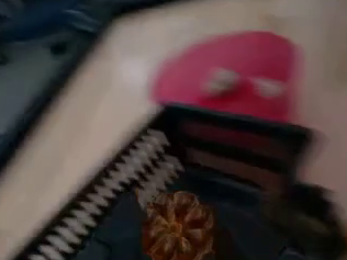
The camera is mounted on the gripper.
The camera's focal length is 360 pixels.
- the orange pumpkin trinket located at (179,229) camera distance (m): 0.099
- spatial distance the orange pumpkin trinket located at (179,229) to the point at (247,171) (m): 0.134
- closest to lens, the point at (116,102) or the point at (247,171): point at (247,171)
- the point at (120,257) distance from the point at (130,94) (m): 0.327
- distance between the point at (116,102) and the point at (334,219) (m): 0.252
- the point at (111,90) or the point at (334,219) nearer camera: point at (334,219)
- depth reading for the point at (274,44) (m): 0.281
